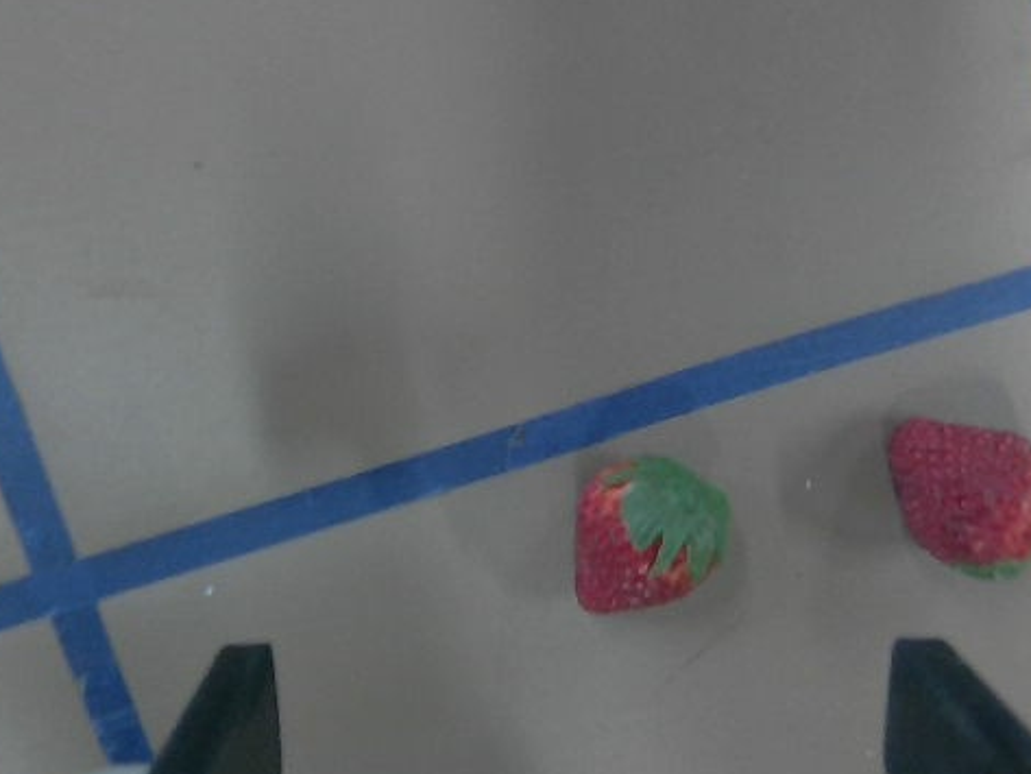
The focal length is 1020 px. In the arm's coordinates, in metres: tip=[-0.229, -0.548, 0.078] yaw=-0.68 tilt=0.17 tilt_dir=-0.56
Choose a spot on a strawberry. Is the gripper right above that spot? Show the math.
Strawberry: pixel (652, 522)
Where the gripper would land: (514, 539)
Error right in the picture ≈ 0.022 m
Error up in the picture ≈ 0.010 m
Picture right, in the arm's axes = (cos(yaw), sin(yaw)) = (cos(-0.68), sin(-0.68)) = (0.778, -0.629)
Picture up, in the arm's axes = (-sin(yaw), cos(yaw)) = (0.629, 0.778)
Move = error right · picture right + error up · picture up = 0.022 · (0.778, -0.629) + 0.010 · (0.629, 0.778) = (0.023, -0.006) m
New position = tip + move = (-0.229, -0.548) + (0.023, -0.006) = (-0.206, -0.554) m
Length of the move = √(0.023² + (-0.006)²) = 0.024 m
Lined up (within 0.02 m)? 0.024 ≥ 0.02, so no
